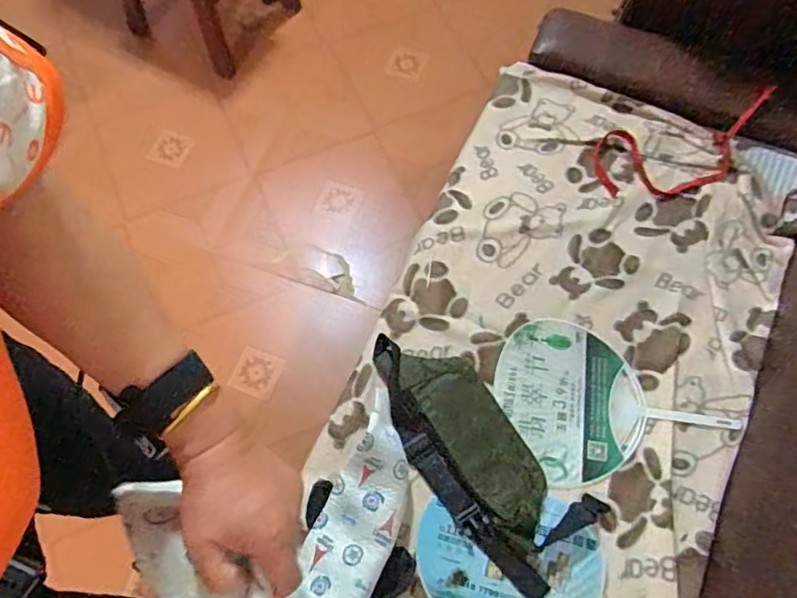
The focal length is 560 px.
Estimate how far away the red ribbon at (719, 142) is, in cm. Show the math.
Opposite edges: (592, 146), (772, 95)
Actual size ≈ 28.9 cm
Size in pixels = sqrt((772 - 592)^2 + (146 - 95)^2) = 187 px
Depth = focal length * actual size / size in pixels = 560 * 28.9 / 187 = 86.5 cm
